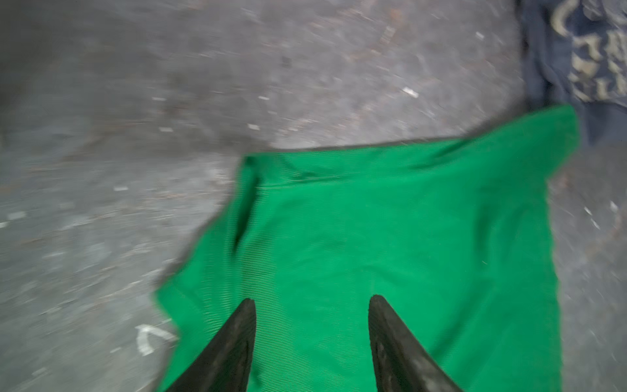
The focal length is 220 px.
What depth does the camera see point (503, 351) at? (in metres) 0.260 m
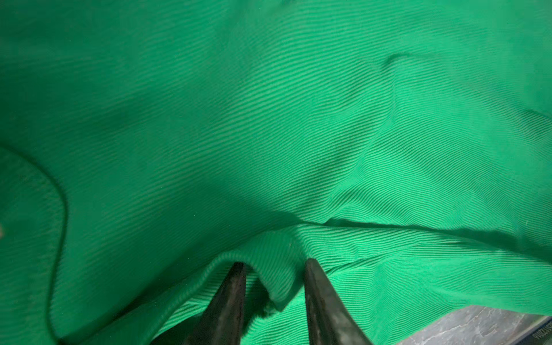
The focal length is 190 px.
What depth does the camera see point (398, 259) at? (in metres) 0.126 m
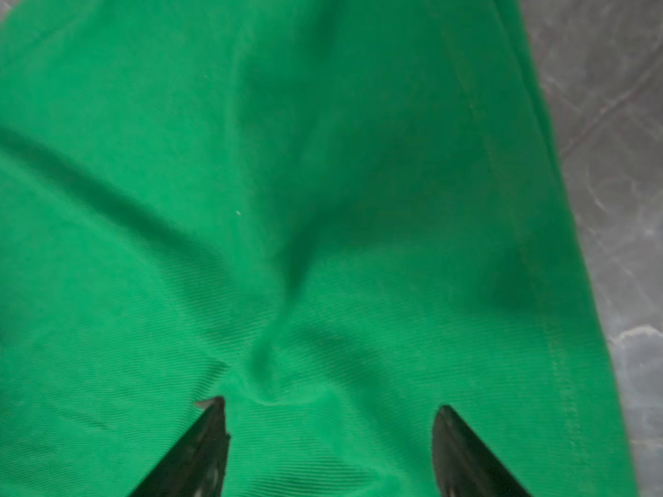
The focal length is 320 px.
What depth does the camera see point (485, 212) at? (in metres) 0.116 m
